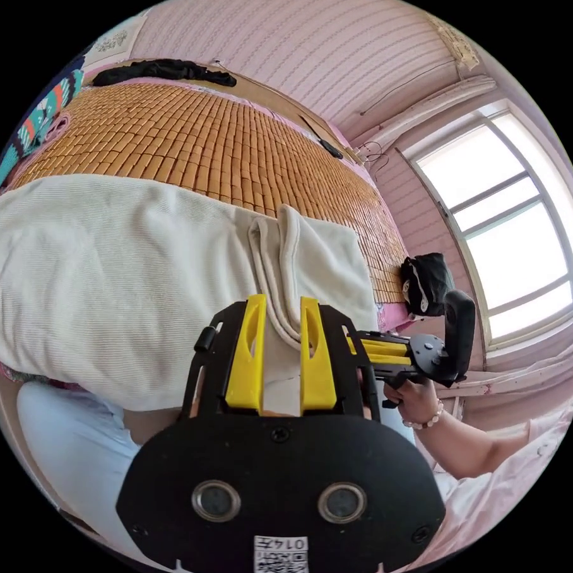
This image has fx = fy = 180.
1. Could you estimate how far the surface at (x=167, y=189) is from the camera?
About 18.5cm from the camera.
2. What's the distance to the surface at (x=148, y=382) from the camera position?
Somewhere near 12.5cm.
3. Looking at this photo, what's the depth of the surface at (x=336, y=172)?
I'd estimate 69.6cm.
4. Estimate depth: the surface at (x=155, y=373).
Around 13.1cm.
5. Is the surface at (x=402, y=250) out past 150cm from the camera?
nope
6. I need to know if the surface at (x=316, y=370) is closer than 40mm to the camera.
nope
